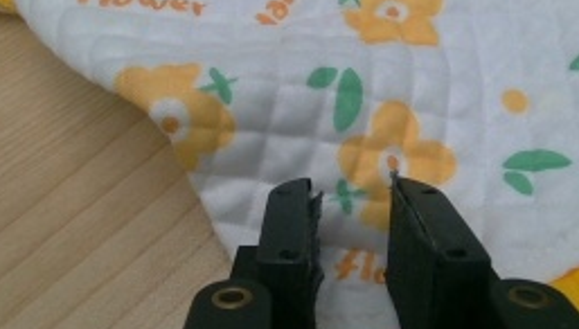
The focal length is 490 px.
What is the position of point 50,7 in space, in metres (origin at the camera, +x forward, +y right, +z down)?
(0.114, -0.054, -0.035)

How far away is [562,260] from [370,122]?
0.148 ft

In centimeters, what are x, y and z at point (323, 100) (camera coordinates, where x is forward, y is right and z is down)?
(9.6, 0.7, -1.2)

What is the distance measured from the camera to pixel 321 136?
9.8cm

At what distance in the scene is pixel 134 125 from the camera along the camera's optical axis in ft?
0.444

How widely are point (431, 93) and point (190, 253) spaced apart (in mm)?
67

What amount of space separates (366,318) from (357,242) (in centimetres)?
1.5

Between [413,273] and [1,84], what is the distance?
13.0 centimetres

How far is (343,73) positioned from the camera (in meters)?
0.099

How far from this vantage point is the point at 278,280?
74mm

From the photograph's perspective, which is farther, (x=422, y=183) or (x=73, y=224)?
(x=73, y=224)

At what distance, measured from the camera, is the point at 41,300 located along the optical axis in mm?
115

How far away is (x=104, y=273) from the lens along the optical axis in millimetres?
117

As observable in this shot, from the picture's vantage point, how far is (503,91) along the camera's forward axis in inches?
4.29

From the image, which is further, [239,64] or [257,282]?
[239,64]

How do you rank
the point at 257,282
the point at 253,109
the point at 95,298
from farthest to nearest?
the point at 95,298
the point at 253,109
the point at 257,282

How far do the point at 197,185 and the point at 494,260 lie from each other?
0.196ft

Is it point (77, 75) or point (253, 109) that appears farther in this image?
point (77, 75)

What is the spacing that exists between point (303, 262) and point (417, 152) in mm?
40

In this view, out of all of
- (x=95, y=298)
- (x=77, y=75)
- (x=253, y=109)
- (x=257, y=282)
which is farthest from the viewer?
(x=77, y=75)

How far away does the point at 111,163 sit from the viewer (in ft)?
0.429

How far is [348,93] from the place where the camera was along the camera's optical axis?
9.7 centimetres

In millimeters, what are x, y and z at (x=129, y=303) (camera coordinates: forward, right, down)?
(113, -37, 33)
